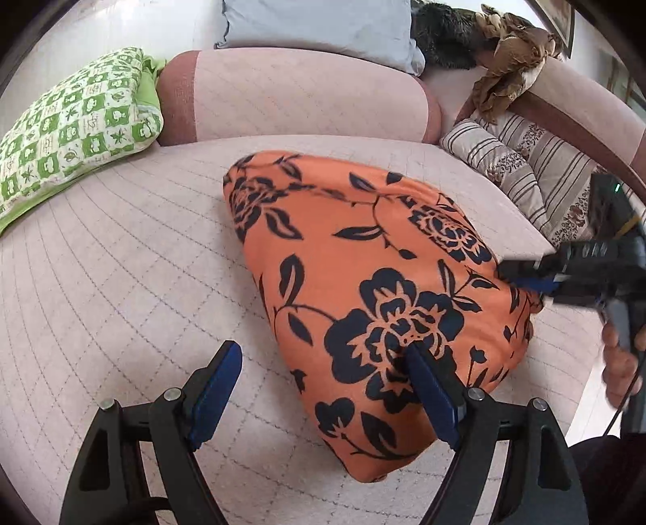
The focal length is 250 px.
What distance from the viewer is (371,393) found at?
0.322 feet

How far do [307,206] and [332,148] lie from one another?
31.3cm

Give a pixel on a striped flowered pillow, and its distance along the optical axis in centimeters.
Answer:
(521,170), 44.1 centimeters

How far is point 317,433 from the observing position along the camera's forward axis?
130 millimetres

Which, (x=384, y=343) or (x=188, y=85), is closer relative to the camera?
(x=384, y=343)

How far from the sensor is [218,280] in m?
0.191

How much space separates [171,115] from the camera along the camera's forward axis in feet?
1.153

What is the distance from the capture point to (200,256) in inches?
8.00

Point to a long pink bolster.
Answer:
(291, 96)

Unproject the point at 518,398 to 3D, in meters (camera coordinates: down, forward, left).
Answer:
(0.111, 0.154, -0.181)

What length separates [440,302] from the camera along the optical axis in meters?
0.132

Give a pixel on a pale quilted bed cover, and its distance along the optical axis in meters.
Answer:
(120, 263), 0.180 meters

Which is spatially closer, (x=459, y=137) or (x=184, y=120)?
(x=184, y=120)

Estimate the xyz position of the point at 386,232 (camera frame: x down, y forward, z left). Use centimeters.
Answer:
(-3.1, 16.0, -4.3)

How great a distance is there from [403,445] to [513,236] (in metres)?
0.434

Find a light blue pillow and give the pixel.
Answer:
(318, 32)

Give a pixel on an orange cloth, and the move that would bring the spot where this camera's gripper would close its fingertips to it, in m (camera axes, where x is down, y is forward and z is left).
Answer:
(363, 282), offset (-0.032, -0.001, -0.022)

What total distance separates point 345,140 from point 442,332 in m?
0.468

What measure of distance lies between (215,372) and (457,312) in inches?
5.07

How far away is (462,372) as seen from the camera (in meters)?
0.109

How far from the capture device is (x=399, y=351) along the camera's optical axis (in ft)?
0.362

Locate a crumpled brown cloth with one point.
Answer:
(508, 53)

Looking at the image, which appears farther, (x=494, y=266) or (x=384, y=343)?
(x=494, y=266)
